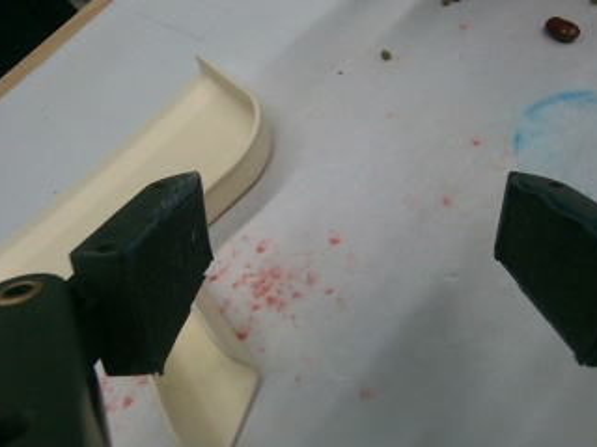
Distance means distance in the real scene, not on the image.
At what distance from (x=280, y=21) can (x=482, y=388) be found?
23.2 centimetres

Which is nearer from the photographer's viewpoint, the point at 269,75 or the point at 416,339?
the point at 416,339

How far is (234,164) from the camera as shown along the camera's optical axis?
0.175 metres

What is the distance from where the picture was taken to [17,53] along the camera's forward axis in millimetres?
1465

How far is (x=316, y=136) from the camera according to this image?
0.193 meters

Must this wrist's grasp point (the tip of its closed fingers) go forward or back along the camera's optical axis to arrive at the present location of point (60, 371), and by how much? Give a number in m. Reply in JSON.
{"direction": "back", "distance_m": 0.052}

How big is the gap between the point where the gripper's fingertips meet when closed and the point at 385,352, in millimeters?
56

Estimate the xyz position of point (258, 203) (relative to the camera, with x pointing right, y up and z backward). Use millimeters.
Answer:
(-18, 9, -186)

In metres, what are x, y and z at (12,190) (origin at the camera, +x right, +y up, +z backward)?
(-0.183, 0.021, -0.274)

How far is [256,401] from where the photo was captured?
0.142 m

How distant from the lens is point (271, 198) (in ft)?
0.607

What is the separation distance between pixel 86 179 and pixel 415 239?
0.194 metres

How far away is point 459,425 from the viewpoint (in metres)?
0.114

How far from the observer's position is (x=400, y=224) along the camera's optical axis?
0.502 ft

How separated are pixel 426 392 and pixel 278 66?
0.186 m

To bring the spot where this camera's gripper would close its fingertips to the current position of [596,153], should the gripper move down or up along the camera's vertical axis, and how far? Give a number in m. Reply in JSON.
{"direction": "up", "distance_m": 0.021}

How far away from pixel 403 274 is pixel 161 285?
0.088 meters

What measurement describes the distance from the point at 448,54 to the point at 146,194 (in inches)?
6.14

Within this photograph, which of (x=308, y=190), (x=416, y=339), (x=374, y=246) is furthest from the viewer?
(x=308, y=190)

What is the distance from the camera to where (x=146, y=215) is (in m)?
0.086

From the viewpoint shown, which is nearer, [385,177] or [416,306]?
[416,306]

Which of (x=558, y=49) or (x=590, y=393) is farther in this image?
(x=558, y=49)

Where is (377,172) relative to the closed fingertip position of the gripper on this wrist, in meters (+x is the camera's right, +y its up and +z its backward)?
(0.020, 0.017, -0.062)

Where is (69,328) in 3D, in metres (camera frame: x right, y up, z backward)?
(-0.034, -0.016, -0.063)

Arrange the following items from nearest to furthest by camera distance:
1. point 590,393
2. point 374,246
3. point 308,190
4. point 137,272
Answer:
point 137,272 → point 590,393 → point 374,246 → point 308,190

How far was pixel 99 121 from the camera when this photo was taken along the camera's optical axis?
10.86 inches

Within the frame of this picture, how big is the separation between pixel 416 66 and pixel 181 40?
0.177 meters
